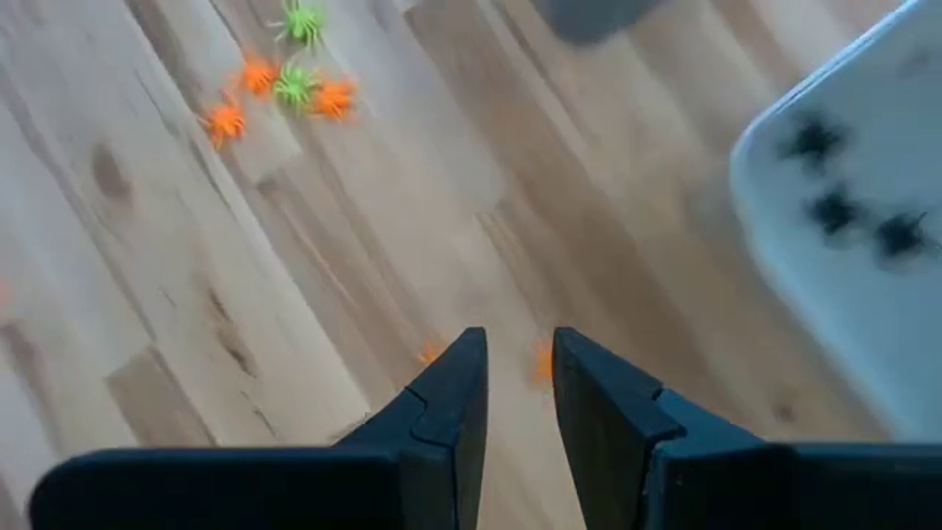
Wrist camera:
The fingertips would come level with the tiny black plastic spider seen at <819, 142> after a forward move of 146 mm.
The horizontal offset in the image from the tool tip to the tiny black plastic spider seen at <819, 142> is 158 mm to the right.
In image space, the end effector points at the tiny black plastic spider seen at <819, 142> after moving up.
